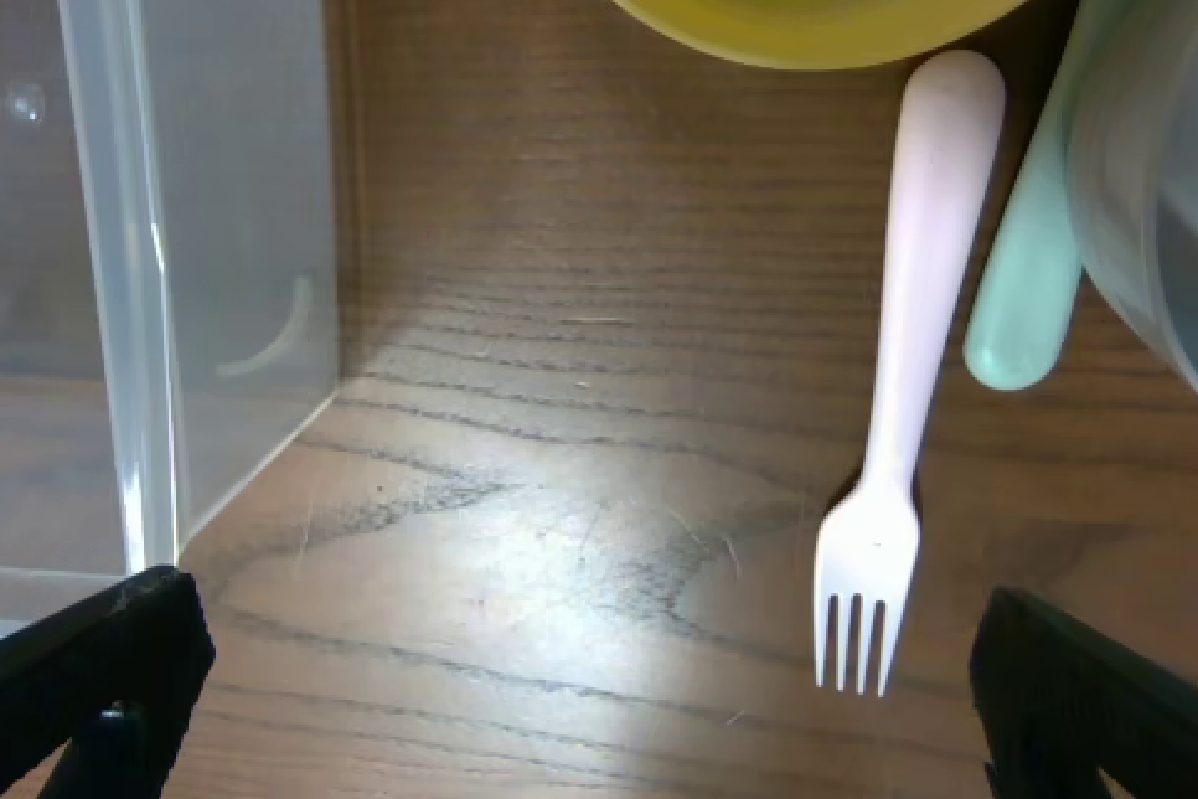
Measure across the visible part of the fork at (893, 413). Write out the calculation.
Actual span ≈ 16.7 cm
Edge pixels: (840, 688), (964, 49)
Span in the image = √((964 - 840)² + (688 - 49)²) = 651 px
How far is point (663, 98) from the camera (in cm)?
19.2
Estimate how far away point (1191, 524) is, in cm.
20.0
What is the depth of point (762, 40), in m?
0.147
